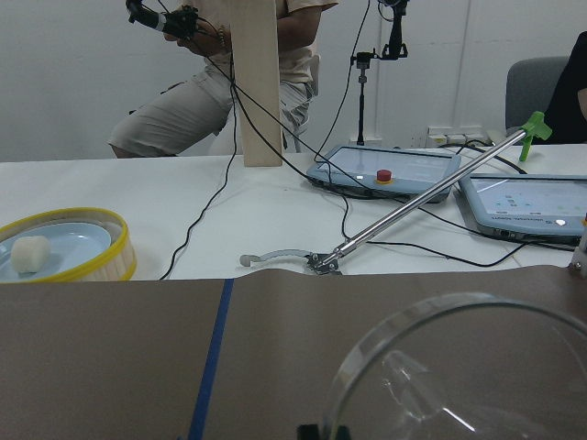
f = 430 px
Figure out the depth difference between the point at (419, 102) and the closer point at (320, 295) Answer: 175 centimetres
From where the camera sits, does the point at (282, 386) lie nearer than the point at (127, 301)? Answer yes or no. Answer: Yes
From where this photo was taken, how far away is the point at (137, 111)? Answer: 133 centimetres
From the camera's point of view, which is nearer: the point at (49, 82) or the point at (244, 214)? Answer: The point at (244, 214)
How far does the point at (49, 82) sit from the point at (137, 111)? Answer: 108 centimetres
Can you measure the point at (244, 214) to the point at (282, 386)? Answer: 51 centimetres
